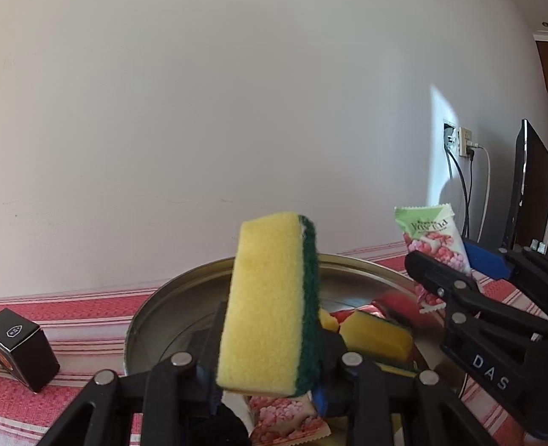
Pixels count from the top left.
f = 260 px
<question>Which is closest to the camera between pixel column 128, row 290 and pixel column 361, row 124? Answer in a sentence.</question>
<answer>Looking at pixel column 128, row 290 and pixel column 361, row 124, the camera sits closer to pixel column 128, row 290.</answer>
<question>Give the range difference of pixel column 343, row 241 relative to pixel column 145, row 161. In centimeters, please. Answer in a sentence.</question>
<answer>Pixel column 343, row 241 sits deeper in the scene than pixel column 145, row 161, by 17.0 cm.</answer>
<question>Pixel column 329, row 149 and pixel column 410, row 168: which of them is farther from the lens? Answer in a sentence.</question>
<answer>Depth comparison of pixel column 329, row 149 and pixel column 410, row 168: the farther is pixel column 410, row 168.</answer>
<question>At what distance from the camera does pixel column 261, row 403 appear, in centimeters? Answer in a sentence.</question>
<answer>Looking through the camera, pixel column 261, row 403 is about 14.5 cm away.</answer>
